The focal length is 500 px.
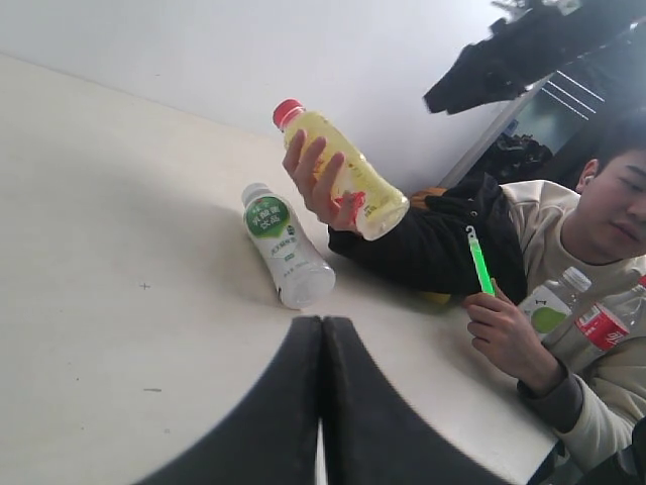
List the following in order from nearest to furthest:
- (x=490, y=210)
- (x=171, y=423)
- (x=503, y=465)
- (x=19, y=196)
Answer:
1. (x=171, y=423)
2. (x=19, y=196)
3. (x=503, y=465)
4. (x=490, y=210)

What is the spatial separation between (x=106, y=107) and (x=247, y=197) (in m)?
0.229

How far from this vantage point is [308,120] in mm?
542

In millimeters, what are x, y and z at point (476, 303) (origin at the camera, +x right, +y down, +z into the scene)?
(220, 118, 705)

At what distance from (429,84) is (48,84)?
84.4cm

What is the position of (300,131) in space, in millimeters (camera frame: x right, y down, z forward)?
(-22, -95, 532)

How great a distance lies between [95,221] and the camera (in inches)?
18.31

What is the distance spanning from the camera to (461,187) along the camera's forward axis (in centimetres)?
106.8

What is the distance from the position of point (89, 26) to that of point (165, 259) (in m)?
0.366

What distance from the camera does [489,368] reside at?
2.442 feet

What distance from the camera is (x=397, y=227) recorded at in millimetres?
708

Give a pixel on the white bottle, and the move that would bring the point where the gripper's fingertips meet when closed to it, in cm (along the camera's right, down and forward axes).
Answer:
(285, 247), offset (-4.2, -0.2, 43.1)

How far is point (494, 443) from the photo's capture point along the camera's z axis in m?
0.584

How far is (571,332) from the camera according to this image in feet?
2.593

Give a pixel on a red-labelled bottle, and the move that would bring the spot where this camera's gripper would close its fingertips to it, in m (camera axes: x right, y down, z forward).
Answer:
(612, 325), offset (0.434, 0.126, 0.632)

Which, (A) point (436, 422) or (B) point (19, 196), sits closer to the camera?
(B) point (19, 196)

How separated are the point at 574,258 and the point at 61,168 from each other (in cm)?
77.0

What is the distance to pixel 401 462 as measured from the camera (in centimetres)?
6.3

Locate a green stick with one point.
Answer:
(480, 261)

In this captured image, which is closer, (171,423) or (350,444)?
(350,444)
